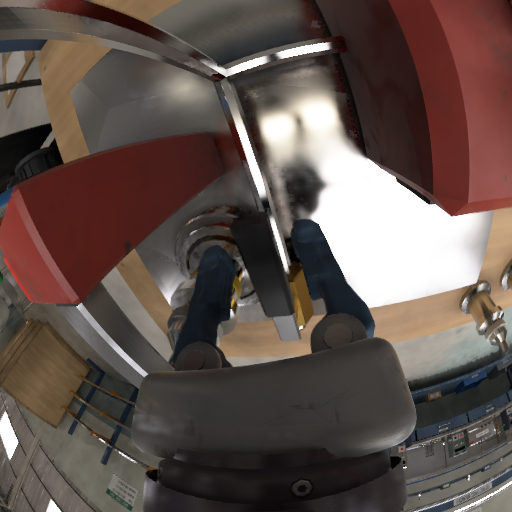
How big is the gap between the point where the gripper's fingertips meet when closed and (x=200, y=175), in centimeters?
6.1

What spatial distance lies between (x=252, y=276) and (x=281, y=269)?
1.7 cm

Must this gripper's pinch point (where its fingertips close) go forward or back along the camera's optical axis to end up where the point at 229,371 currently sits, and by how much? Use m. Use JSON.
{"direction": "back", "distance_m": 0.074}

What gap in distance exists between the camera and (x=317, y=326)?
0.066m

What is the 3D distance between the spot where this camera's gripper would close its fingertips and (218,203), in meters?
0.084

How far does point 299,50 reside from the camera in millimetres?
83

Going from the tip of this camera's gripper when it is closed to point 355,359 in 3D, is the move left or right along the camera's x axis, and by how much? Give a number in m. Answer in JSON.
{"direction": "right", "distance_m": 0.018}

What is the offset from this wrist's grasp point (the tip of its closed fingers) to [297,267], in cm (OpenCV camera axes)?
(3.0, 1.3, 5.1)

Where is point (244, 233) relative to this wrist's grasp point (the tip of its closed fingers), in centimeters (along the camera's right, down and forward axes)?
(-0.9, -0.8, -1.6)

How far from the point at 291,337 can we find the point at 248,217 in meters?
0.099

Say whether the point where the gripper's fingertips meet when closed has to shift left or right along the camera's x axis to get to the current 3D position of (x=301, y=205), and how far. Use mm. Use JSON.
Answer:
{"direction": "right", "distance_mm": 34}

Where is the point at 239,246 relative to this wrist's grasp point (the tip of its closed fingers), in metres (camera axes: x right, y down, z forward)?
(-0.012, -0.001, -0.011)

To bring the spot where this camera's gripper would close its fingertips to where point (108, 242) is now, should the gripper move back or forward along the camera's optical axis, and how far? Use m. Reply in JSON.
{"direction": "back", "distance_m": 0.062}

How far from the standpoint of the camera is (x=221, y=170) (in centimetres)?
16.1

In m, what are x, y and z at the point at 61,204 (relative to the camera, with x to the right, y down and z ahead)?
(-0.057, -0.015, 0.044)

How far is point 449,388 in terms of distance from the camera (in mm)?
1669

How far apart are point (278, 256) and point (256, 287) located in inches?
0.95

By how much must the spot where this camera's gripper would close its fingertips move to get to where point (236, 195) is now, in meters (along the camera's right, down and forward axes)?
(-0.020, -0.048, 0.056)

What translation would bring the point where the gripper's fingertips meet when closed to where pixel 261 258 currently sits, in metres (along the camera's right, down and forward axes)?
(0.000, 0.005, -0.009)

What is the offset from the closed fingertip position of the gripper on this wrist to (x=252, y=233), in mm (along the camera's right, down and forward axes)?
(-5, -8, -17)
